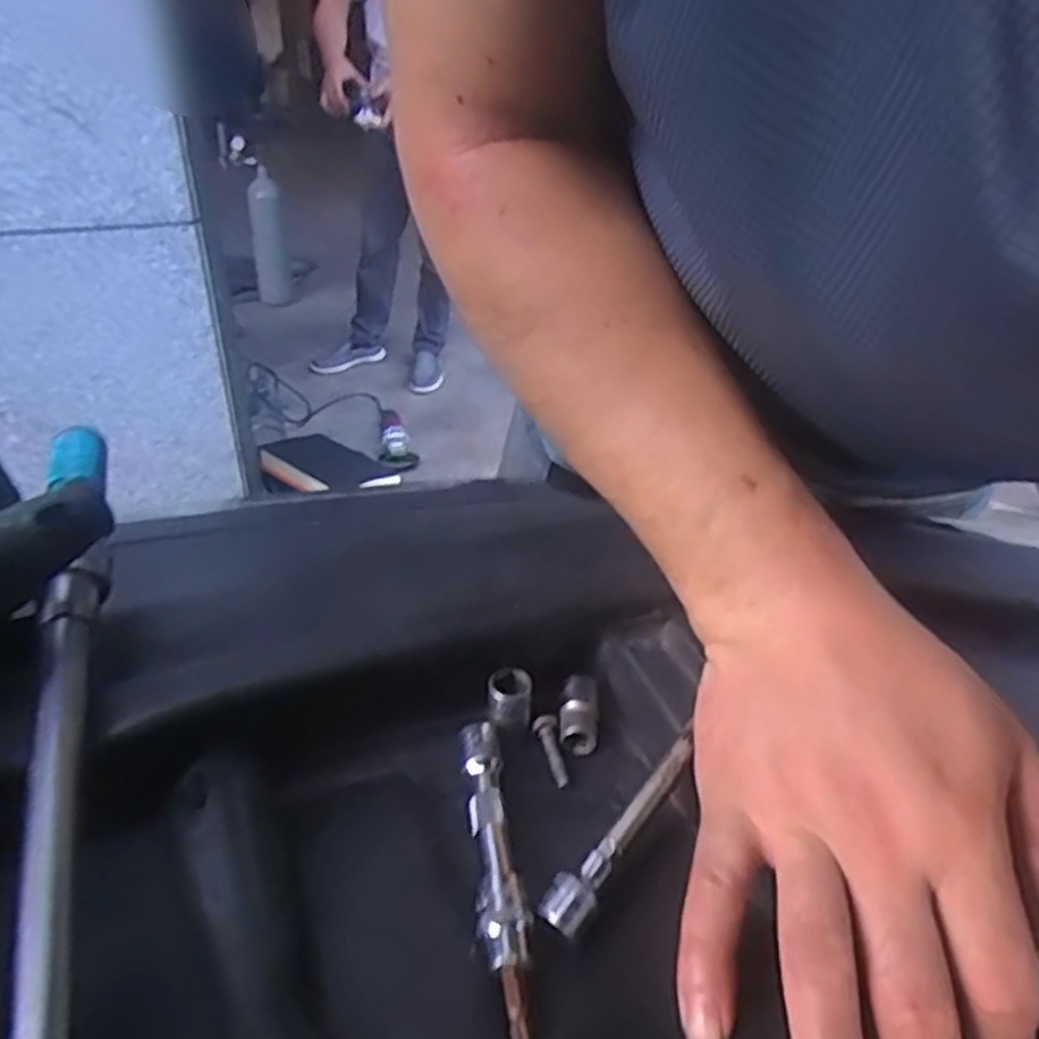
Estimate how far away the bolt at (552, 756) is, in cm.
30.0
